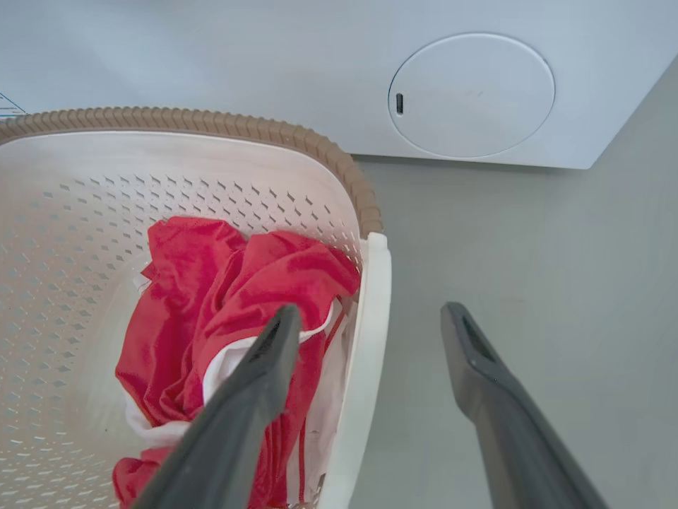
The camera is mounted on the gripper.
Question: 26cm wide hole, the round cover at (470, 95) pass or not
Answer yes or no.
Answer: Yes

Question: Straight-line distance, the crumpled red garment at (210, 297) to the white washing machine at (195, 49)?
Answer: 16.7cm

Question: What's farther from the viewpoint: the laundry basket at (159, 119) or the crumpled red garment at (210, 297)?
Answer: The crumpled red garment

